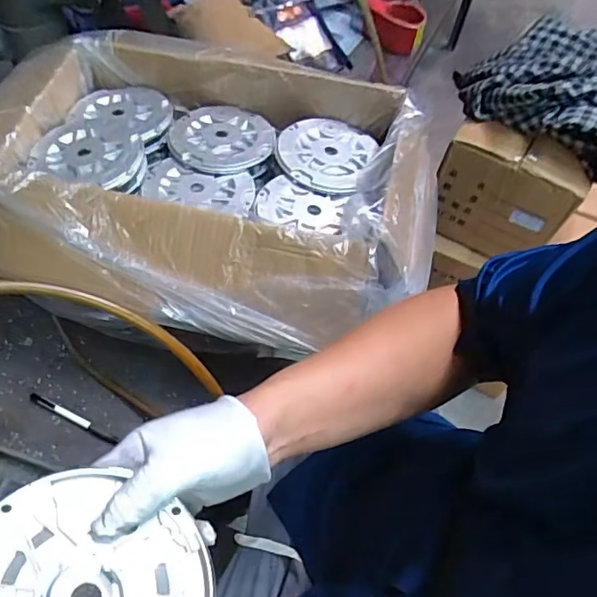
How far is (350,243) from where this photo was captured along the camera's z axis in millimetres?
536

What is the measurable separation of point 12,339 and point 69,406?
14.2cm

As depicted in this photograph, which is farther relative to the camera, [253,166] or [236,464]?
[253,166]

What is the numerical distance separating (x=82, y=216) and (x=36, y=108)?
213 mm

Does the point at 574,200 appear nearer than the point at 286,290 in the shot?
No

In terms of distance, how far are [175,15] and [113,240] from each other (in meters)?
0.60

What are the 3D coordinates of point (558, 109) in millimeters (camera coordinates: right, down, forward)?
(414, -298, 923)

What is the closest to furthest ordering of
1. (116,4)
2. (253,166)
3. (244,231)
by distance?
(244,231) → (253,166) → (116,4)

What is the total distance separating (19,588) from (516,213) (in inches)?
38.80

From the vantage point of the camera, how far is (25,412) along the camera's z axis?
635mm

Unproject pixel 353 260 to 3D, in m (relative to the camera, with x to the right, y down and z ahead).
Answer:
(0.052, -0.035, 0.535)

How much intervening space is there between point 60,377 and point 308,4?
2.700 feet

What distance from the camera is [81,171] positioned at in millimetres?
614

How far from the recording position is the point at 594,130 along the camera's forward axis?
88.9cm

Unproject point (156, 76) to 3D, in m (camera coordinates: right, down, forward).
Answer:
(-0.195, -0.295, 0.730)

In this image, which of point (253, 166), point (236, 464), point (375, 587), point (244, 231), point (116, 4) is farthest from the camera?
point (116, 4)

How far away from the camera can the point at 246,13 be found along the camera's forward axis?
1004 millimetres

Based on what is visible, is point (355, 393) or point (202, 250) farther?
point (202, 250)

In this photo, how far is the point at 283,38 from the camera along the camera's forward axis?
1003 mm

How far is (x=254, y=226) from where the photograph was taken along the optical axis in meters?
0.55

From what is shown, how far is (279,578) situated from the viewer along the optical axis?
20.01 inches

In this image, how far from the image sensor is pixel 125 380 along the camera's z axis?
0.66 meters
